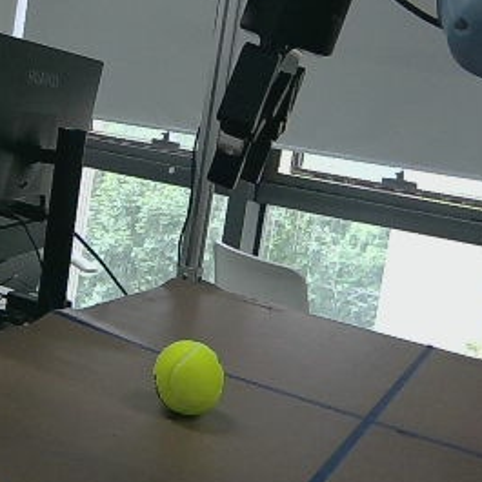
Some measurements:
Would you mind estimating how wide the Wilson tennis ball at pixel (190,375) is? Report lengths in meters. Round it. 0.06 meters
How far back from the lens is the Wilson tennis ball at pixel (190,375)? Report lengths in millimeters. 782 millimeters
